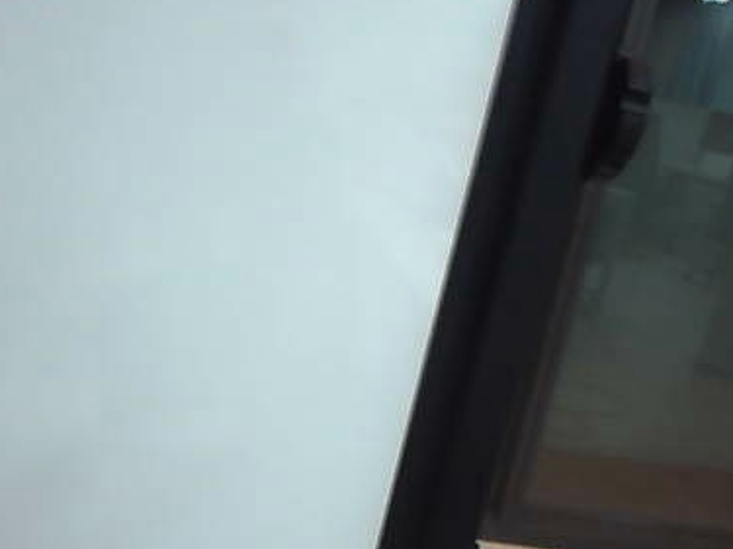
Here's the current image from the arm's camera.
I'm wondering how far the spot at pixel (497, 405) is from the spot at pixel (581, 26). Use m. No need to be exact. The distance from the spot at pixel (581, 26) to the spot at pixel (497, 405) is 0.14 meters.
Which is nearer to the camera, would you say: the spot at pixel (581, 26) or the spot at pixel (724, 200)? In this photo, of the spot at pixel (581, 26) and the spot at pixel (724, 200), the one closer to the camera is the spot at pixel (581, 26).
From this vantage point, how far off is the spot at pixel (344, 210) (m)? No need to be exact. Looking through the camera, the spot at pixel (344, 210) is about 0.33 meters away.
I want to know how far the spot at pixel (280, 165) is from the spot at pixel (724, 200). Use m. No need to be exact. Going straight from the spot at pixel (280, 165) to the spot at pixel (724, 200) covers 1.93 meters.
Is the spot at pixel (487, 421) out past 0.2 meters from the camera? Yes
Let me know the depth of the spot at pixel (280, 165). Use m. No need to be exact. In this image, the depth of the spot at pixel (280, 165) is roughly 0.32 meters.
